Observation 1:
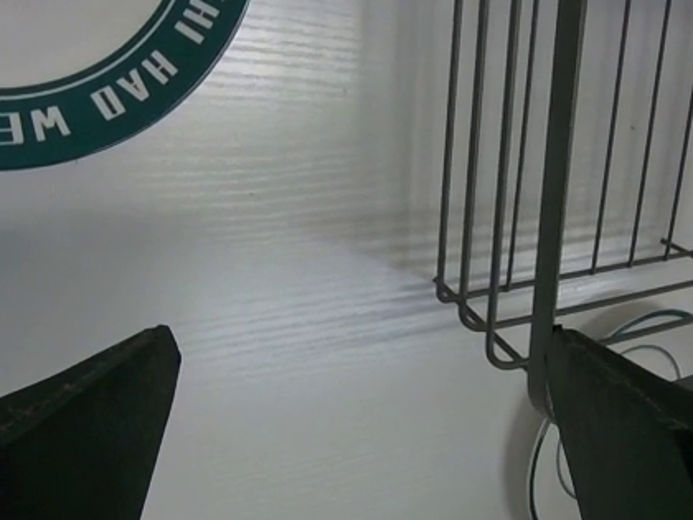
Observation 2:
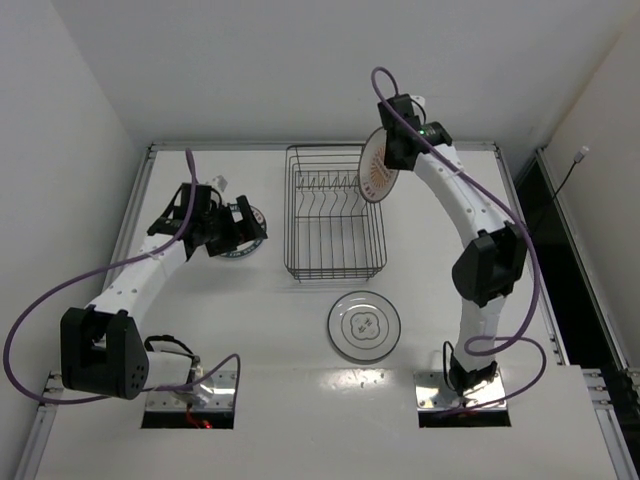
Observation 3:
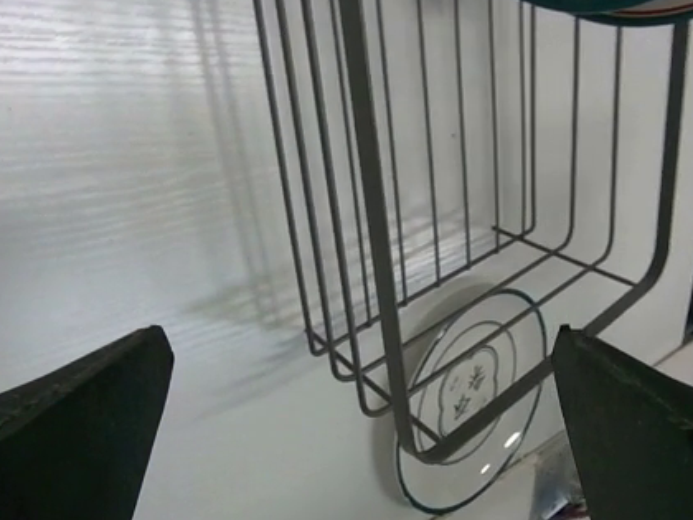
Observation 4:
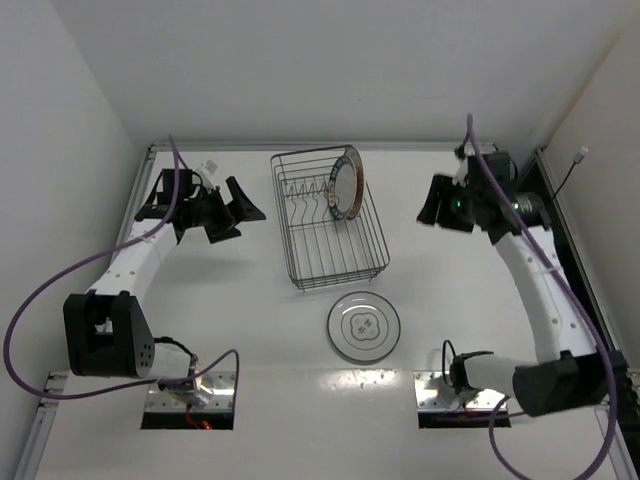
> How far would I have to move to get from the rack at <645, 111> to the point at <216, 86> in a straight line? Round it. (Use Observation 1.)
~24 centimetres
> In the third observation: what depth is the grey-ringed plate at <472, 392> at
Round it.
~50 centimetres
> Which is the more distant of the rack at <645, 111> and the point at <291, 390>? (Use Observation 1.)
The rack at <645, 111>
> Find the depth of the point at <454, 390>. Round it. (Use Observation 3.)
~48 centimetres
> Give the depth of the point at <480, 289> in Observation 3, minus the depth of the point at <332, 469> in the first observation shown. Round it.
14 centimetres
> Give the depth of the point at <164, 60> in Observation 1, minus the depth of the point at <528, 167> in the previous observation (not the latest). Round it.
-24 centimetres
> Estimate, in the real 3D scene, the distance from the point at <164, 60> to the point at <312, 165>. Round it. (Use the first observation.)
~8 centimetres
